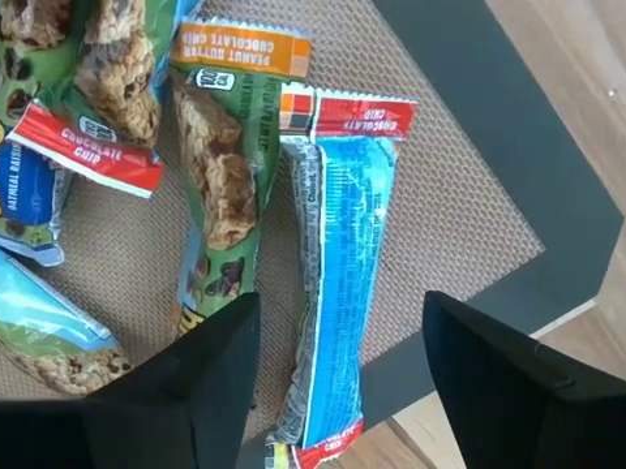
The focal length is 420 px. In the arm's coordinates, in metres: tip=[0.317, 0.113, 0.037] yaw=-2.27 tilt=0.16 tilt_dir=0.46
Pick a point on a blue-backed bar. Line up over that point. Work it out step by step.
Blue-backed bar: at (337, 262)
Going straight down, the gripper lands at: (342, 289)
Error right in the image: about -0.001 m
Error up in the image: about 0.008 m
Image right, in the arm's axes = (cos(yaw), sin(yaw)) = (cos(-2.27), sin(-2.27)) = (-0.644, -0.765)
Image up, in the arm's axes = (-sin(yaw), cos(yaw)) = (0.765, -0.644)
Move = error right * image right + error up * image up = -0.001 * (-0.644, -0.765) + 0.008 * (0.765, -0.644) = (0.007, -0.004) m
Goal = tip + move = (0.317, 0.113) + (0.007, -0.004) = (0.324, 0.109) m
Length of the move = sqrt(0.007^2 + (-0.004)^2) = 0.008 m
Lined up to begin with (within 0.02 m)? 0.008 < 0.02, so yes
